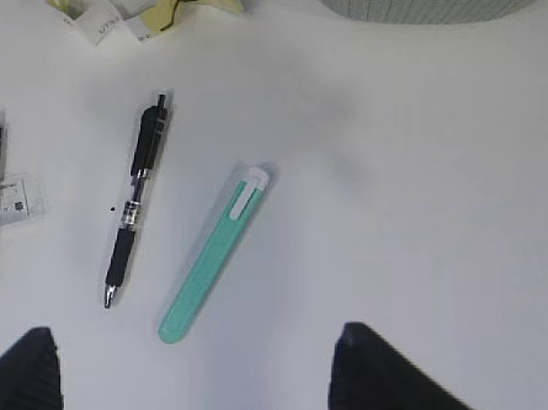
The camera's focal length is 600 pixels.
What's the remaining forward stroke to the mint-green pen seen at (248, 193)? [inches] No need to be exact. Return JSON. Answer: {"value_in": 10}
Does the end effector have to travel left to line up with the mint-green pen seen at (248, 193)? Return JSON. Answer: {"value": false}
